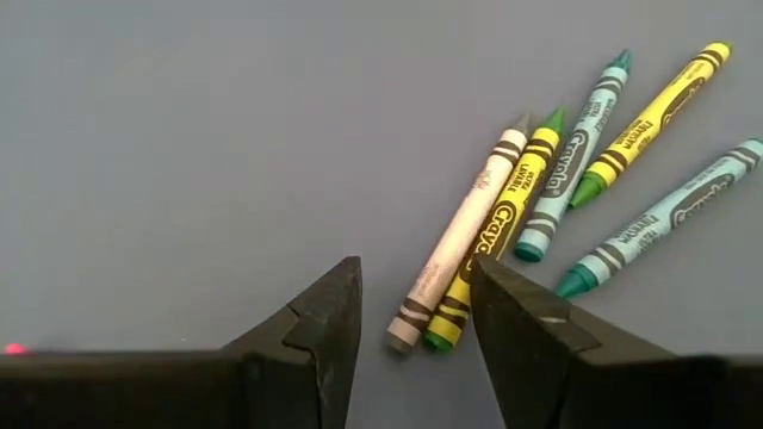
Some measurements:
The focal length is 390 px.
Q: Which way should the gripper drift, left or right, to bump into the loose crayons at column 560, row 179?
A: Right
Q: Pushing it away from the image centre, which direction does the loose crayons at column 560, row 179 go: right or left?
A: Right
